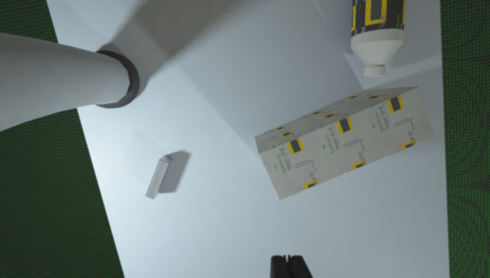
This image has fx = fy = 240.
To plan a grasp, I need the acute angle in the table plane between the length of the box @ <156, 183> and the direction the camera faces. 23°
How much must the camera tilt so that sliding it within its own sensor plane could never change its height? 10°
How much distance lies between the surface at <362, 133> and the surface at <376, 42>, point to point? 140 mm
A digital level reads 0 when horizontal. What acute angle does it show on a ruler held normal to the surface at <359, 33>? 23°
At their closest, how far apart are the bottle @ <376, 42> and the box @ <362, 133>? 19 mm
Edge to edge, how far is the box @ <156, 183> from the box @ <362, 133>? 147 mm
